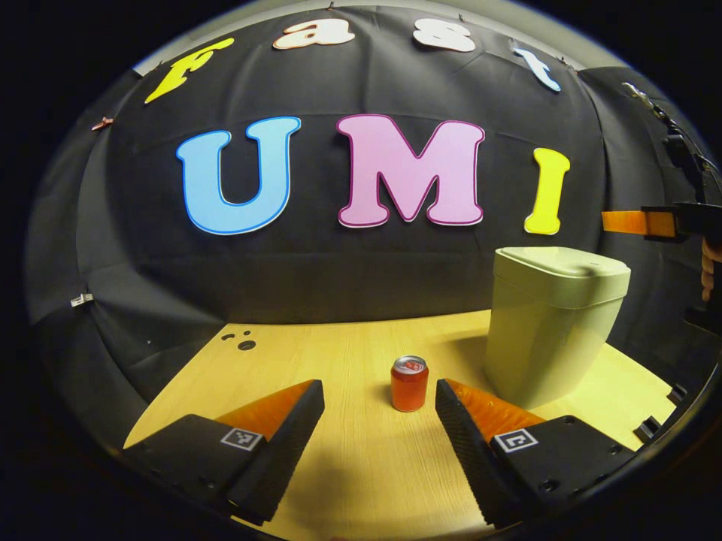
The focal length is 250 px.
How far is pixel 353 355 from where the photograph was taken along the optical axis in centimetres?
54.5

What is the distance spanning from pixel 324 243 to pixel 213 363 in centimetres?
46.2

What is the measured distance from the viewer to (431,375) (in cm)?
44.9

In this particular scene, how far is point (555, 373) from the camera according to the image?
0.242m

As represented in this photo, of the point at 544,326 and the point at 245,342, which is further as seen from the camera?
the point at 245,342

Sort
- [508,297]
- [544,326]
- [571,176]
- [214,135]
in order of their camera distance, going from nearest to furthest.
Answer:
[544,326]
[508,297]
[214,135]
[571,176]

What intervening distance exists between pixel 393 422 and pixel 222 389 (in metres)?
0.369

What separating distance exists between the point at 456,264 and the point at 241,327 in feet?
2.250

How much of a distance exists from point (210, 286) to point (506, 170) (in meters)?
0.891

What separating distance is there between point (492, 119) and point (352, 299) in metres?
0.681

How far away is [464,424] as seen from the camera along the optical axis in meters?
0.083

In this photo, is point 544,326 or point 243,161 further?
point 243,161

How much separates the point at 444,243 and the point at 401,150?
0.280m

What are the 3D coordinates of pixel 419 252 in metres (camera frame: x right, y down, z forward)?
(0.145, -0.051, 0.589)

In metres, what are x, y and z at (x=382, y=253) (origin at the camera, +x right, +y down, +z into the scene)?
(0.052, -0.048, 0.590)

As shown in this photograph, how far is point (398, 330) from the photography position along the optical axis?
2.129 feet

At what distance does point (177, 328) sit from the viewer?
0.594 metres

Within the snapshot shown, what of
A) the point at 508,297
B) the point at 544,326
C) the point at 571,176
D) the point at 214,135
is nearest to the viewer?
the point at 544,326

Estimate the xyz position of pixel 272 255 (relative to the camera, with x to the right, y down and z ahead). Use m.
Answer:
(-0.223, -0.043, 0.579)

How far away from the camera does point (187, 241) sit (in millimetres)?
531

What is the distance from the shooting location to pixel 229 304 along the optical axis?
0.640 meters

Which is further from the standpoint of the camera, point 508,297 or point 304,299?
point 304,299

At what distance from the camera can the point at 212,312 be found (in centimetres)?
64.5
